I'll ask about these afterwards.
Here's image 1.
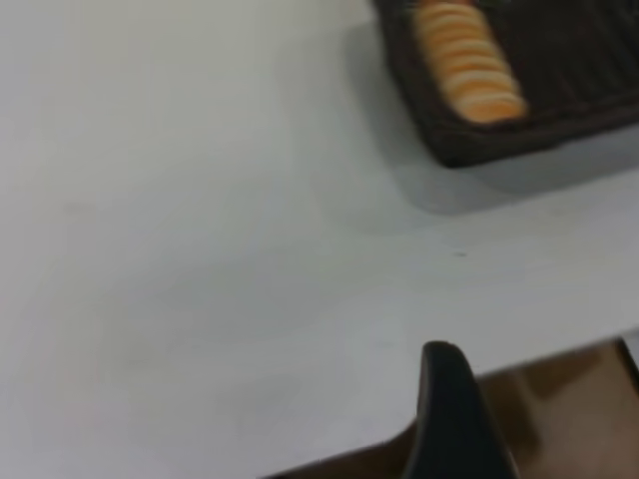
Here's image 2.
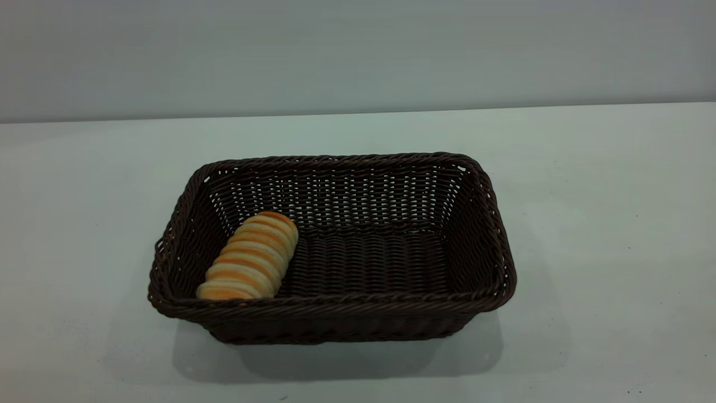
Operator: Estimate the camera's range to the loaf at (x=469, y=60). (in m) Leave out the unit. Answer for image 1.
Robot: 0.458
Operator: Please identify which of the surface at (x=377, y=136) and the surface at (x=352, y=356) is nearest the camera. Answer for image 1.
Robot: surface at (x=352, y=356)
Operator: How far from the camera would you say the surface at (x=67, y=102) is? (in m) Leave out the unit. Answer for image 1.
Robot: 0.509
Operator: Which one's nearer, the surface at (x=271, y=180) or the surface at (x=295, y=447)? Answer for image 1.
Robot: surface at (x=295, y=447)
